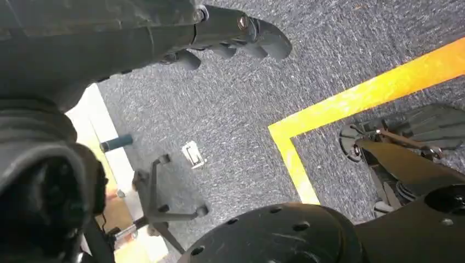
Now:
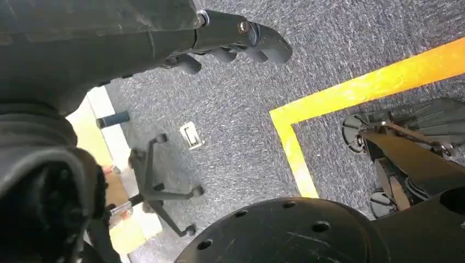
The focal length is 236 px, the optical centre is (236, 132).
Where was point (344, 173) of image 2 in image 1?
[345, 184]
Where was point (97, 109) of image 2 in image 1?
[100, 134]
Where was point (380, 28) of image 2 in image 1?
[366, 41]
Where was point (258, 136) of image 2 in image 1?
[258, 152]
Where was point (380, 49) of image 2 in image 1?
[368, 60]
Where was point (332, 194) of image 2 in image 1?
[336, 205]
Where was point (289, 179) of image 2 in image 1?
[292, 193]
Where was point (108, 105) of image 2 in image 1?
[111, 129]
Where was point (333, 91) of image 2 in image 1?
[328, 103]
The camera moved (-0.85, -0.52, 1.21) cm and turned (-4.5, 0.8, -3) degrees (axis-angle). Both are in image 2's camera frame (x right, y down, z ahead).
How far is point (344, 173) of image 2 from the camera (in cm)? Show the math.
Match in image 1: (345, 184)
Lens distortion: small
Corrected for the turn = (345, 184) rotated by (4.5, -0.8, 3) degrees = (337, 170)
Disparity in x = 337 − 344 = -7 px, too small to triangulate
Depth ≈ 50.4 cm
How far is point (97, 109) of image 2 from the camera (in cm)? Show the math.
Match in image 1: (100, 134)
Lens distortion: small
Corrected for the turn = (100, 134) rotated by (4.5, -0.8, 3) degrees = (96, 108)
Disparity in x = 96 − 97 = -1 px, too small to triangulate
Depth ≈ 92.1 cm
